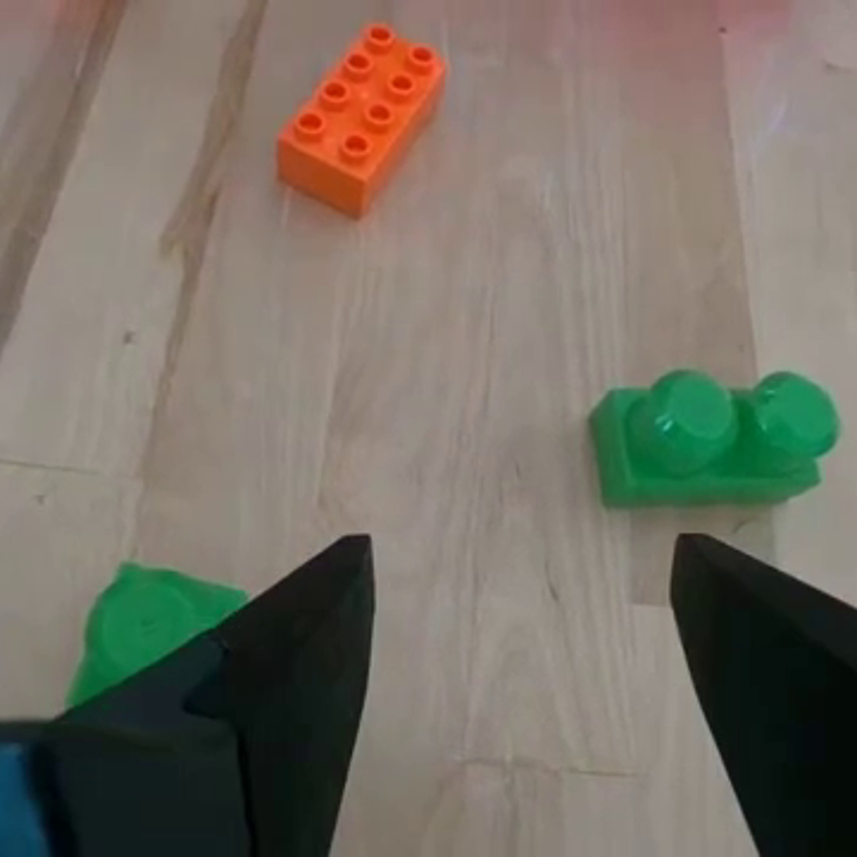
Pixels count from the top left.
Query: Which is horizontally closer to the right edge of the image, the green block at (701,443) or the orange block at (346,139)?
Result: The green block.
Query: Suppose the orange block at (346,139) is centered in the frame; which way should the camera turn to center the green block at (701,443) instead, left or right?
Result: Right.
